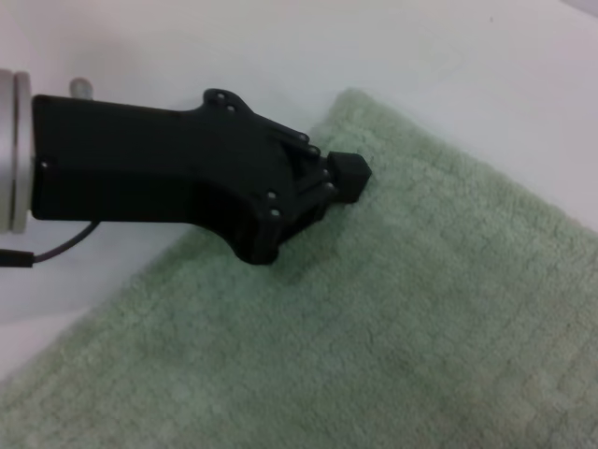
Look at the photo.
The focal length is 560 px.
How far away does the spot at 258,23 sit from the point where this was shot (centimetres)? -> 34.6
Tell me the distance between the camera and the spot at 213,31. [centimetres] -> 34.6
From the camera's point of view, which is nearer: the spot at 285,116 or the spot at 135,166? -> spot at 135,166
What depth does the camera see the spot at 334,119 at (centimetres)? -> 29.2
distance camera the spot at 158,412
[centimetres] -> 22.4
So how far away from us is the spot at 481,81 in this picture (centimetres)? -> 29.9
